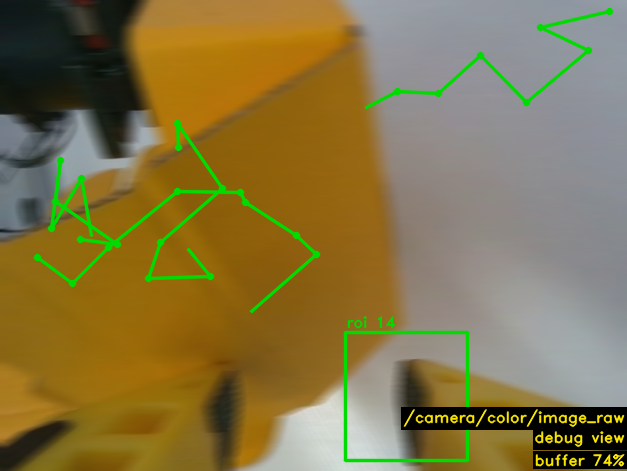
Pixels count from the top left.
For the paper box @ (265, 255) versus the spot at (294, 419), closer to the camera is the paper box @ (265, 255).
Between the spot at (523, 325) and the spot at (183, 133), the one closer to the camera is the spot at (183, 133).
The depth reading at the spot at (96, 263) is 6.7 centimeters.
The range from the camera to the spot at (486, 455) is 5.4 centimeters.
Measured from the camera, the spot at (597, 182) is 20.0 centimeters away.
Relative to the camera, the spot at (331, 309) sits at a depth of 10.0 centimeters.
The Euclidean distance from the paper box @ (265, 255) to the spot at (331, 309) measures 2.9 centimeters.
